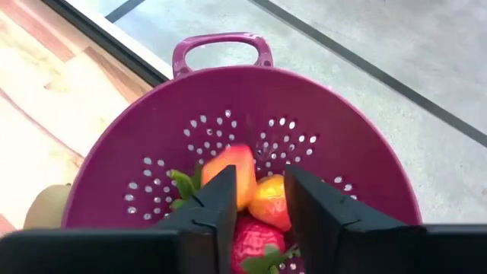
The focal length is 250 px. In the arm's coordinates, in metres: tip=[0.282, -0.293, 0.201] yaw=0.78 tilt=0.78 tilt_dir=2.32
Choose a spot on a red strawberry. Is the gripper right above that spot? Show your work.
Red strawberry: at (255, 240)
Where the gripper would land: (258, 193)
Error right in the picture ~ -0.001 m
Error up in the picture ~ -0.024 m
Picture right, in the arm's axes = (cos(yaw), sin(yaw)) = (cos(0.78), sin(0.78)) = (0.711, 0.703)
Picture up, in the arm's axes = (-sin(yaw), cos(yaw)) = (-0.703, 0.711)
Move = error right * picture right + error up * picture up = -0.001 * (0.711, 0.703) + (-0.024) * (-0.703, 0.711) = (0.016, -0.018) m
New position = tip + move = (0.282, -0.293) + (0.016, -0.018) = (0.298, -0.311) m
Distance to move = sqrt(0.016**2 + (-0.018)**2) = 0.024 m
Lined up (within 0.02 m)? 0.024 >= 0.02, so no
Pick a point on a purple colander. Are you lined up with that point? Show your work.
Purple colander: at (365, 152)
Where the gripper would land: (258, 193)
Error right in the picture ~ 0.055 m
Error up in the picture ~ 0.019 m
Picture right, in the arm's axes = (cos(yaw), sin(yaw)) = (cos(0.78), sin(0.78)) = (0.711, 0.703)
Picture up, in the arm's axes = (-sin(yaw), cos(yaw)) = (-0.703, 0.711)
Move = error right * picture right + error up * picture up = 0.055 * (0.711, 0.703) + 0.019 * (-0.703, 0.711) = (0.026, 0.052) m
New position = tip + move = (0.282, -0.293) + (0.026, 0.052) = (0.308, -0.241) m
Distance to move = sqrt(0.026**2 + 0.052**2) = 0.058 m
Lined up (within 0.02 m)? 0.058 >= 0.02, so no
